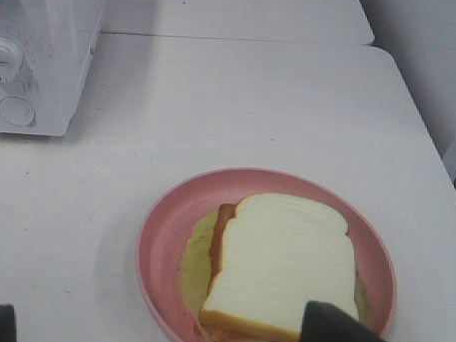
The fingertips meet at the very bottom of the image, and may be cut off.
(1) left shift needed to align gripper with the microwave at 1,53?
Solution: Yes.
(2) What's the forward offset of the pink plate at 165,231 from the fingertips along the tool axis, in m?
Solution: 0.314 metres.
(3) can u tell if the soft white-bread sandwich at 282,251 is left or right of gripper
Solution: Right.
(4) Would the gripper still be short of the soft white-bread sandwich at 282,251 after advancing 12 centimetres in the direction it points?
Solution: Yes.
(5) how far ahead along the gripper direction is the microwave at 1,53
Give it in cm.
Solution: 36.1 centimetres.
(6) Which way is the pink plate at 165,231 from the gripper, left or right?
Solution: Right.
